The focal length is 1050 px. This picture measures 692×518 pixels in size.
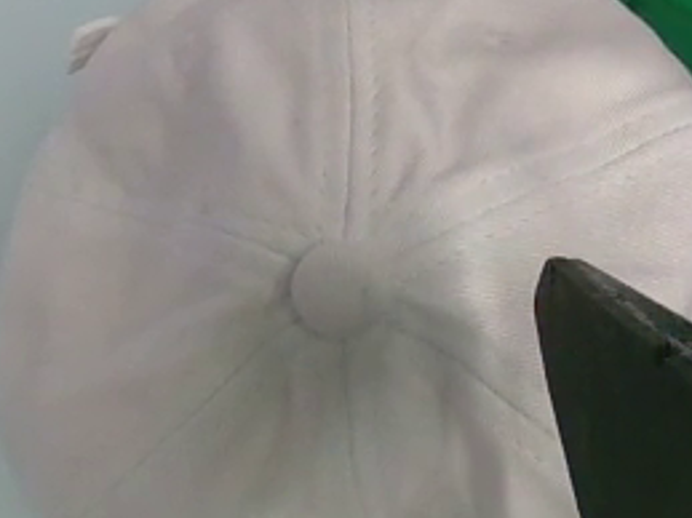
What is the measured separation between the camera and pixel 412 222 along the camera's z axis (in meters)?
0.19

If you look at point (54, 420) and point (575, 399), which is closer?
point (575, 399)

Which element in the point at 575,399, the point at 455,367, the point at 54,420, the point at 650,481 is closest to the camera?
the point at 650,481

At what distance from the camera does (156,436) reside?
0.20 meters

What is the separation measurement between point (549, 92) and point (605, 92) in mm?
13

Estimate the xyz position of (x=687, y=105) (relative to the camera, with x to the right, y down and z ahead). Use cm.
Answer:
(6.9, -3.1, 21.6)

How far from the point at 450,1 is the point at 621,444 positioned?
11.7 cm

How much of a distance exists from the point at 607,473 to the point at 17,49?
0.44 meters

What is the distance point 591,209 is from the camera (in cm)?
19.8

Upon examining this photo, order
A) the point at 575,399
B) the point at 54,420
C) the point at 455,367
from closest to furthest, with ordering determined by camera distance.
the point at 575,399 → the point at 455,367 → the point at 54,420

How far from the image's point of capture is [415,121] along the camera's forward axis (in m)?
0.19

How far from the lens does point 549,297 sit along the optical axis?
15.0 cm

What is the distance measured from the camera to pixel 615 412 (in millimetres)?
126

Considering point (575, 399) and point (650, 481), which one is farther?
point (575, 399)

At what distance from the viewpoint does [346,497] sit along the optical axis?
198 millimetres

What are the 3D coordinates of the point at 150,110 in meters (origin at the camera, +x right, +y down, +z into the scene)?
(-0.041, -0.031, 0.216)

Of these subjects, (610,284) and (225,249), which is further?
(225,249)

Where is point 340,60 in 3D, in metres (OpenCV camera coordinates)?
(-0.001, -0.039, 0.200)

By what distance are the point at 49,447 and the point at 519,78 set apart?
0.395 feet

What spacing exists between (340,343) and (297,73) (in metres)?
0.05

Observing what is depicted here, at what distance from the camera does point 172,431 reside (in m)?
0.20

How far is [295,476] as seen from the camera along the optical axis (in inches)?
7.83

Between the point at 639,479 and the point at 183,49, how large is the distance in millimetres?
136
